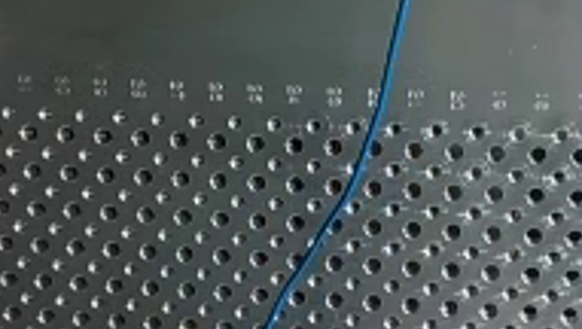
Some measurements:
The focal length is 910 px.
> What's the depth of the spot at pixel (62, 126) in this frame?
19.4 in
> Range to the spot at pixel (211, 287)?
19.2 in
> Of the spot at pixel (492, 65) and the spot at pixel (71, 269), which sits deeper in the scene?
the spot at pixel (71, 269)
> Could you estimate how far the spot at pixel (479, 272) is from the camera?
17.6 in
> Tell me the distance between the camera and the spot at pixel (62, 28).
19.0 in
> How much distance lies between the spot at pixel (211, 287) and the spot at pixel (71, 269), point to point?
3.1 in
